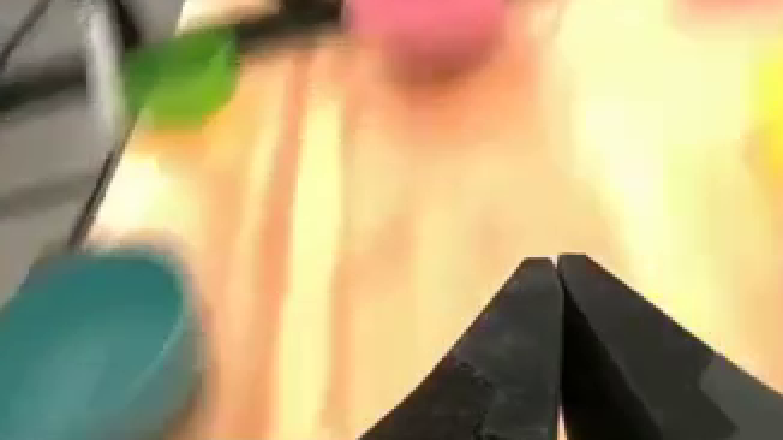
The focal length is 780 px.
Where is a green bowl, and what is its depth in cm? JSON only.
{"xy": [178, 73], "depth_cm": 78.8}
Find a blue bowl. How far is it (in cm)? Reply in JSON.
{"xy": [73, 373], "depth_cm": 50.0}
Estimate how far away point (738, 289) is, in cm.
44.7
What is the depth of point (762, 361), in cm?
41.1
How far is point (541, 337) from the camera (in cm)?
7.8
